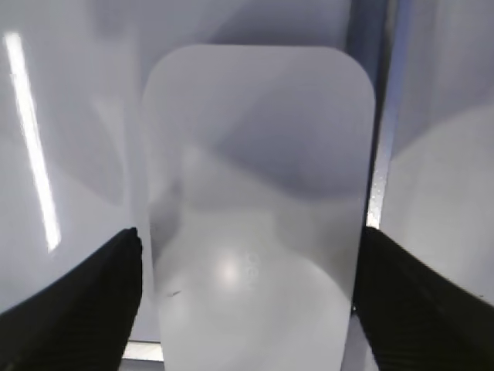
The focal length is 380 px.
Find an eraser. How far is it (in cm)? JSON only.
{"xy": [255, 178], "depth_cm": 10.4}
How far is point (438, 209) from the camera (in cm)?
14.8
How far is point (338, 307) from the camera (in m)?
0.117
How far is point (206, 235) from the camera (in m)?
0.110
